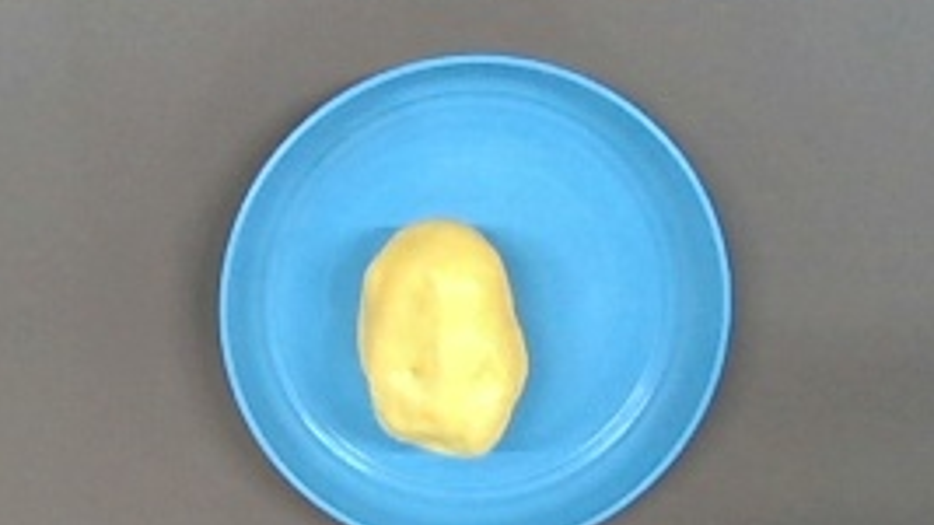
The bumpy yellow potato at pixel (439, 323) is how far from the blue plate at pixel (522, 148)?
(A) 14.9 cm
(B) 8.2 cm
B
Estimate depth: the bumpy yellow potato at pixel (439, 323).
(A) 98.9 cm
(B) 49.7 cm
B
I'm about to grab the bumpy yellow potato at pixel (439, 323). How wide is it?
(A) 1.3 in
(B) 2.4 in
B
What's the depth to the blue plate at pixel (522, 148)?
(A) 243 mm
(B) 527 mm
B
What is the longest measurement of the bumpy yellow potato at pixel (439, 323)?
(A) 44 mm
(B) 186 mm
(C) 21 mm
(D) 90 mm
D
